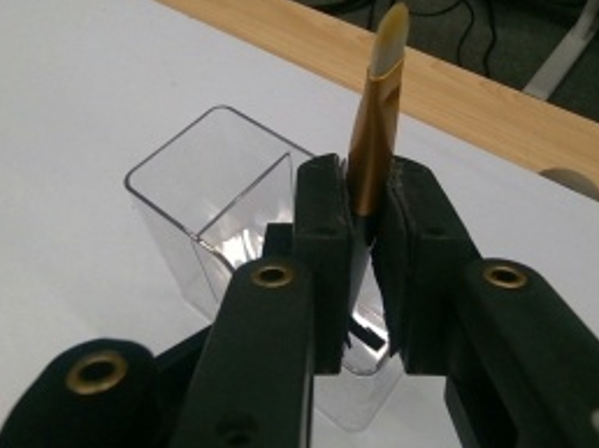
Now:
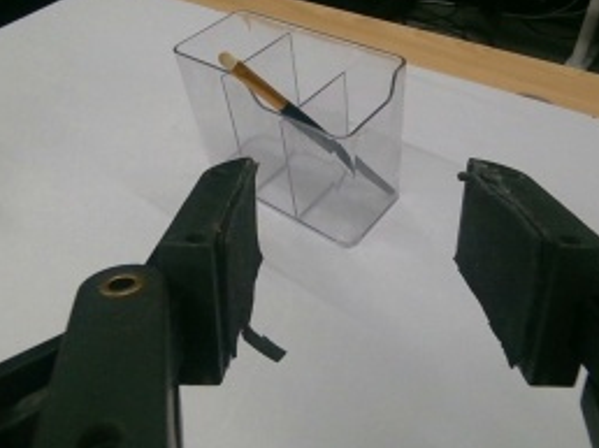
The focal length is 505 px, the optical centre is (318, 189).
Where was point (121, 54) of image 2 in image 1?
[69, 79]
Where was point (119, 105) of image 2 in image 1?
[64, 164]
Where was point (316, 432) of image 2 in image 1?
out of view
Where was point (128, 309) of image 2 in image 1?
on the gripper
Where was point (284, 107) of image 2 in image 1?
hidden
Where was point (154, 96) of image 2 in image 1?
[109, 152]
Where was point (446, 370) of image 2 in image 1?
out of view
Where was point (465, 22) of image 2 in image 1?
out of view
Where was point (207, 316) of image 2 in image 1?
on the gripper
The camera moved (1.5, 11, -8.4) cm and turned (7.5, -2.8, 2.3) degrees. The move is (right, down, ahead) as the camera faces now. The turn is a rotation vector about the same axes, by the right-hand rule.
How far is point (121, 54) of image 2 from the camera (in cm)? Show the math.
Same point in image 1: (69, 79)
Lens distortion: small
With the camera's turn undone = (69, 79) rotated by (-7.5, 2.8, -2.3) degrees = (100, 157)
Disparity in y = 157 − 54 = 103 px
Pixels from centre = 157 − 189 = -32 px
Depth = (focal length × move down − pixels from centre × move ahead) / disparity = (505 × 11 − (-32) × (-8.4)) / 103 = (5555 − 268.8) / 103 = 5286.2 / 103 = 51.3 cm
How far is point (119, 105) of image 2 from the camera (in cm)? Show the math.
Same point in image 1: (64, 164)
Lens distortion: small
With the camera's turn undone = (64, 164) rotated by (-7.5, 2.8, -2.3) degrees = (94, 240)
Disparity in y = 240 − 105 = 135 px
Pixels from centre = 240 − 189 = 51 px
Depth = (focal length × move down − pixels from centre × move ahead) / disparity = (505 × 11 − 51 × (-8.4)) / 135 = (5555 − (-428.4)) / 135 = 5983.4 / 135 = 44.3 cm
